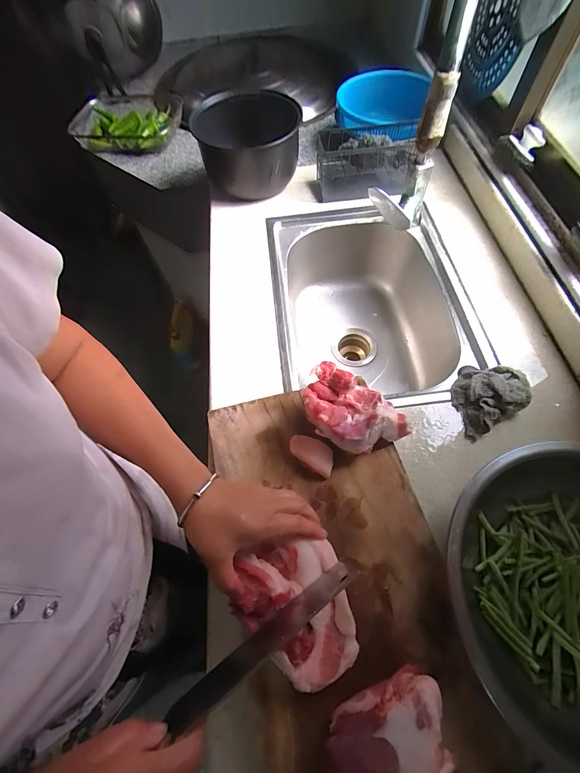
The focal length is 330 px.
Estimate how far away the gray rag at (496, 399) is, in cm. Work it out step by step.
Endpoints: (451, 401), (531, 401)
Actual span ≈ 11.9 cm
Span in the image = 531 - 451 = 80 px
Distance = focal length × actual span / span in the image = 330 × 11.9 / 80 = 49.1 cm
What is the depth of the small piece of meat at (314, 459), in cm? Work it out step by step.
Endpoints: (290, 439), (332, 467)
Actual span ≈ 6.6 cm
Span in the image = √((332 - 290)² + (467 - 439)²) = 50 px
Distance = focal length × actual span / span in the image = 330 × 6.6 / 50 = 43.6 cm
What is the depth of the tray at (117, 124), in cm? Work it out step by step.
Endpoints: (69, 124), (180, 124)
Actual span ≈ 31.5 cm
Span in the image = 180 - 69 = 111 px
Distance = focal length × actual span / span in the image = 330 × 31.5 / 111 = 93.6 cm
